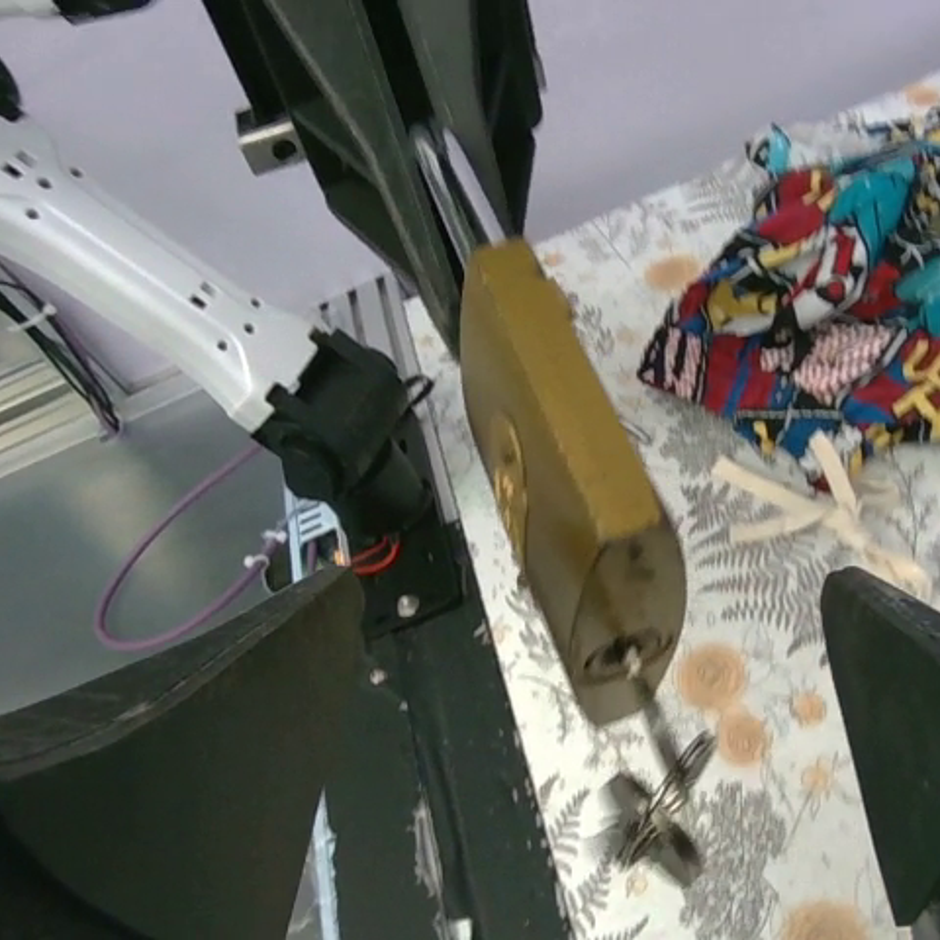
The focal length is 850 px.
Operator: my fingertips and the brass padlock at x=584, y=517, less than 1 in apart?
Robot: No
